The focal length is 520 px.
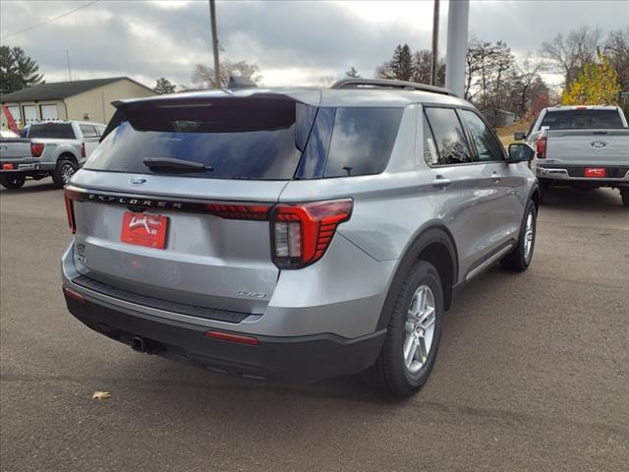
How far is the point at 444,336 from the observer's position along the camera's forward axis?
156 inches

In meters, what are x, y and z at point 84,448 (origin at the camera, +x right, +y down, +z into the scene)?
(-1.19, 1.10, 2.67)

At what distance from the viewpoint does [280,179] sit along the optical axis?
230cm

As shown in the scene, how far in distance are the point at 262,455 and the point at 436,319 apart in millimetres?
1349

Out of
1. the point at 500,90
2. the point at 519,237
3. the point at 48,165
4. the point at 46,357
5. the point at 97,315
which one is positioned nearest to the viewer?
the point at 97,315

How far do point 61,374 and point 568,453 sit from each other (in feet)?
10.2

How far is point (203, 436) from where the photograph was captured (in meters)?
2.76

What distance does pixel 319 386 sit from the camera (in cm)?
324

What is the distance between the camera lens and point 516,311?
443cm

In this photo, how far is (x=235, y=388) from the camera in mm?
3246

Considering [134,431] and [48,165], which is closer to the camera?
[134,431]

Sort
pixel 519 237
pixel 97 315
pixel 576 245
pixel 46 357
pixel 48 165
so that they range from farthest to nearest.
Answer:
pixel 48 165, pixel 576 245, pixel 519 237, pixel 46 357, pixel 97 315

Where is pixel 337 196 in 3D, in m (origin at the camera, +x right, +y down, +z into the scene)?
(0.10, -0.18, 2.34)

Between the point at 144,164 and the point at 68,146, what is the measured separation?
13071mm

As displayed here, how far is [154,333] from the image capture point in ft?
8.39

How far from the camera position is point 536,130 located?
37.3ft

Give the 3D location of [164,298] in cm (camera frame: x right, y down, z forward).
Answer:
(-75, 31, 257)

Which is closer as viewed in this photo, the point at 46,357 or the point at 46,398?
the point at 46,398

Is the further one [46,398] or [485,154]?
[485,154]

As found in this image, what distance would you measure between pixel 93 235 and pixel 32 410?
3.70 ft

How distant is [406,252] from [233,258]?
0.92m

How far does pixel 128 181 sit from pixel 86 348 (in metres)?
1.82

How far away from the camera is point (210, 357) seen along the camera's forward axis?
240 cm
